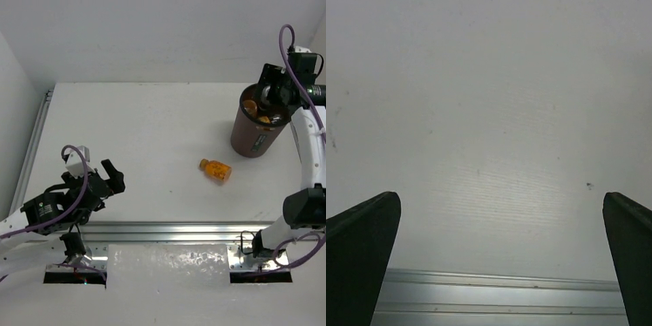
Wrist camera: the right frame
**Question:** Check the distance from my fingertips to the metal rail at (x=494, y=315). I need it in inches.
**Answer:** 10 inches

